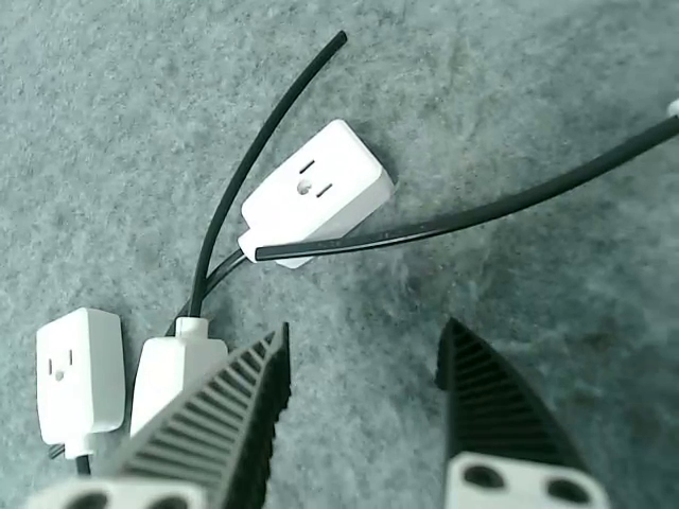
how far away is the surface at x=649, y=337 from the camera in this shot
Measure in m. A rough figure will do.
0.13 meters
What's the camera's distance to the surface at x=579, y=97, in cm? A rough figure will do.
15 centimeters
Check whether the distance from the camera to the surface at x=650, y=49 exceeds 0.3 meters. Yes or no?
no
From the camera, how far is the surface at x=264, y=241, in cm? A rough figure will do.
17 centimeters
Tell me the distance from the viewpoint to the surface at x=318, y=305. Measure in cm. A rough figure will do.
17 centimeters
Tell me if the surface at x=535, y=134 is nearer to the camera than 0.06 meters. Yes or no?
no
